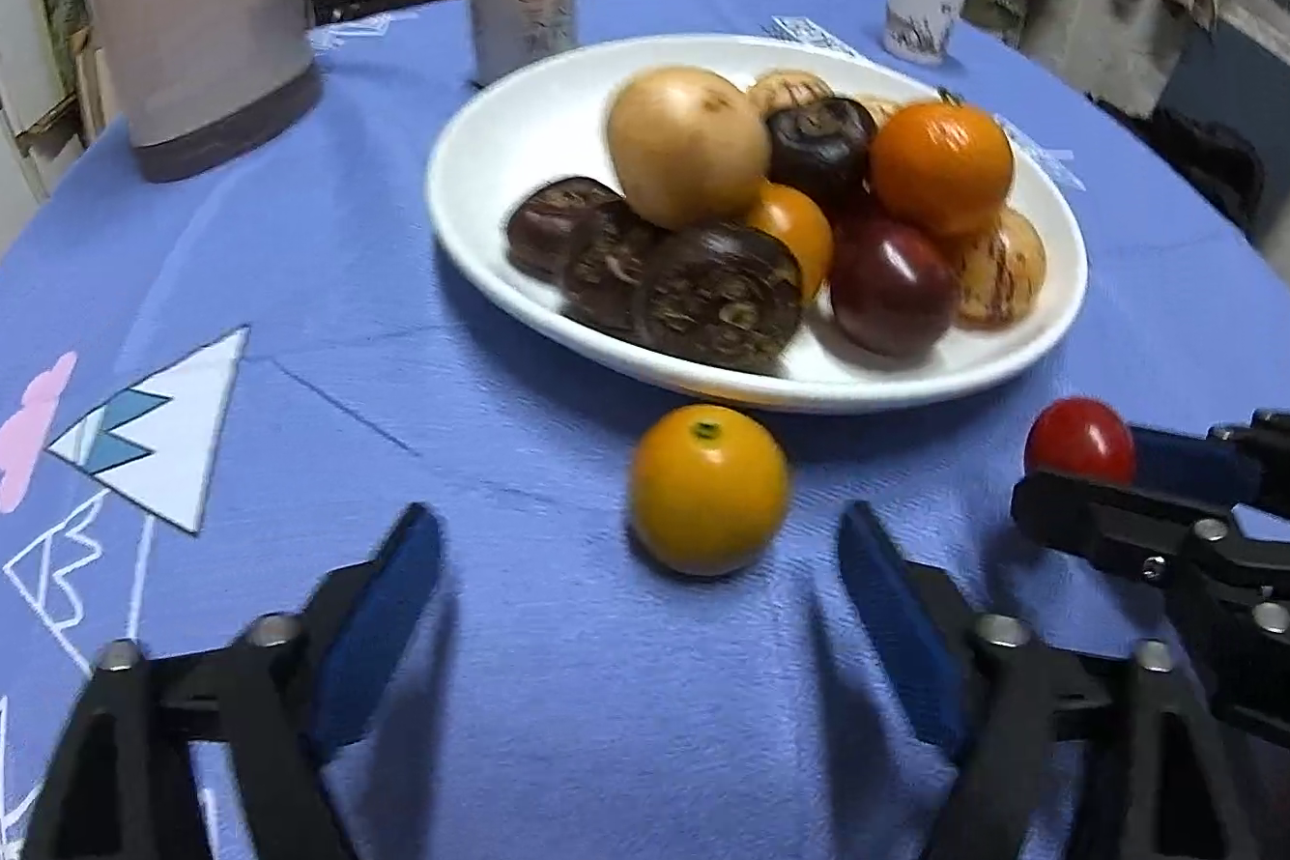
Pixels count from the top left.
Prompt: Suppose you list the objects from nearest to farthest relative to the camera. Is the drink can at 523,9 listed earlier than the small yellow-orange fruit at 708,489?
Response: no

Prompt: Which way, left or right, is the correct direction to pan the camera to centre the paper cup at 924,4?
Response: right

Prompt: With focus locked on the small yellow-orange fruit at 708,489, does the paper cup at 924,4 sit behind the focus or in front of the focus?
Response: behind the focus

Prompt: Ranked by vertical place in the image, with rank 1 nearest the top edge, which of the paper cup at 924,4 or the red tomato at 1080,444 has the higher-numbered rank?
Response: the red tomato

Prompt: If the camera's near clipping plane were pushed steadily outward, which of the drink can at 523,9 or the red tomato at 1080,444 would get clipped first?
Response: the red tomato

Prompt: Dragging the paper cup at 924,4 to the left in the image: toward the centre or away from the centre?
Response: toward the centre

